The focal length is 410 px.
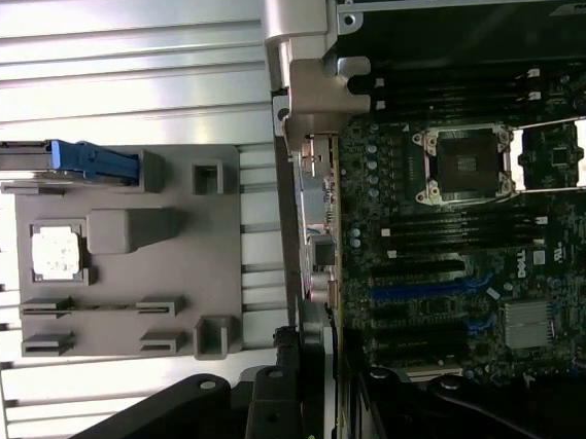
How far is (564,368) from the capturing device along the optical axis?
393 millimetres

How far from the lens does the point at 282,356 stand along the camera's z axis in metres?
0.126

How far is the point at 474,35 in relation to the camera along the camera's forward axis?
29.8 cm

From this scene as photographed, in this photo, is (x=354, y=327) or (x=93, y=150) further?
(x=354, y=327)

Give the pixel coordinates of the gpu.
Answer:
(315,188)

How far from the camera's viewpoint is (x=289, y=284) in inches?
15.31

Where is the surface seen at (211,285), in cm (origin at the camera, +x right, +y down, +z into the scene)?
(-8.0, 6.5, 40.0)

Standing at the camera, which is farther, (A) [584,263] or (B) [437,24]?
(A) [584,263]

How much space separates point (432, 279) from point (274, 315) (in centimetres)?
15.8

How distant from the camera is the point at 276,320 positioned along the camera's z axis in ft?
1.334

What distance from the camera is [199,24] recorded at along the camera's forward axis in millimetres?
393

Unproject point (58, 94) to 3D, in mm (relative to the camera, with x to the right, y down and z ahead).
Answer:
(-230, -123, 398)

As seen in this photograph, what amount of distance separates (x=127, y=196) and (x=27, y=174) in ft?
0.469

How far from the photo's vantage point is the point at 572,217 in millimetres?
387

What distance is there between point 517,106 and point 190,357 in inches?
15.84

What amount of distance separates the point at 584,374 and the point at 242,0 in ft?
1.631

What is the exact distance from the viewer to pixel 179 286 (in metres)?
0.399

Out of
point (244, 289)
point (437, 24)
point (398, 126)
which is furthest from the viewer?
point (244, 289)
